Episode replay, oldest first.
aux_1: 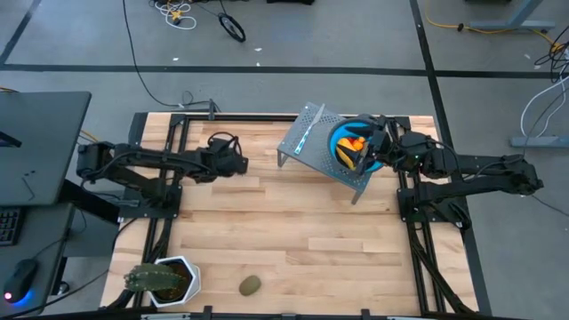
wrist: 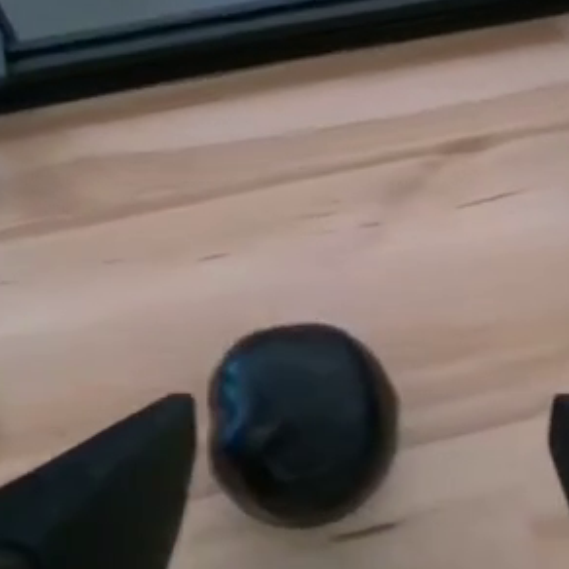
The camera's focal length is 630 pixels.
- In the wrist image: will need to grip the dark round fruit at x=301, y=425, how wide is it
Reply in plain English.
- Probably around 51 mm.
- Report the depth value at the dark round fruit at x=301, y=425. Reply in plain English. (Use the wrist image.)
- Its depth is about 163 mm.
